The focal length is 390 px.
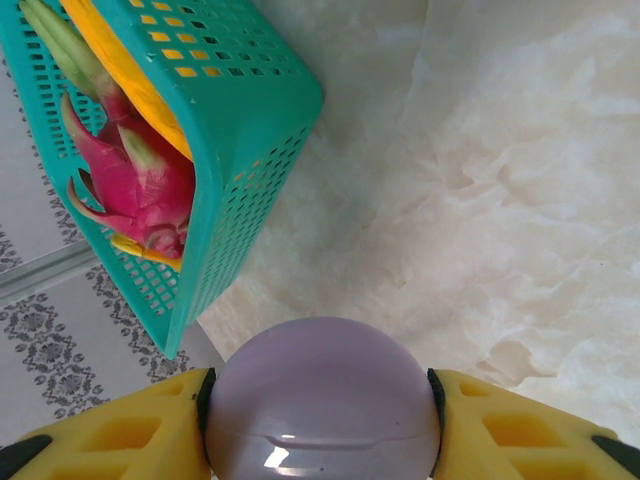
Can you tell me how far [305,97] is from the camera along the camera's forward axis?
215 millimetres

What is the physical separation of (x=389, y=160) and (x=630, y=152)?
109 mm

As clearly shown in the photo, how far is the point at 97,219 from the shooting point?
31.1cm

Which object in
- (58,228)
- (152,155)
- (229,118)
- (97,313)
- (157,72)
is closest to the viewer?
(157,72)

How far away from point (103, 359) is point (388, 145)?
0.626 m

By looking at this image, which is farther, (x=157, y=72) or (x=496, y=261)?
(x=496, y=261)

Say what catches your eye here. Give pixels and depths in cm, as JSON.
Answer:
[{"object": "pale purple charging case", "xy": [322, 370], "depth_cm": 7.5}]

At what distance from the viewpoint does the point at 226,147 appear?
6.25 inches

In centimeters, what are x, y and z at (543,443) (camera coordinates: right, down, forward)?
(3.9, 3.5, 6.8)

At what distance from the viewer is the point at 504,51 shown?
0.502 feet

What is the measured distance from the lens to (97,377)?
2.048 ft

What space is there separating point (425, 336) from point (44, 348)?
621 millimetres

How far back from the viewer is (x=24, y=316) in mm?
618

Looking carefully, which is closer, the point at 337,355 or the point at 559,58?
the point at 337,355

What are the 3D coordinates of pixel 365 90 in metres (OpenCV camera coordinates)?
(0.024, -0.082, 0.209)

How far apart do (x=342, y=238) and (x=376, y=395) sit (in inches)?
8.24

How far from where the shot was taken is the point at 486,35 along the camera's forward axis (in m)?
0.155

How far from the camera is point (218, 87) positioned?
0.548 ft
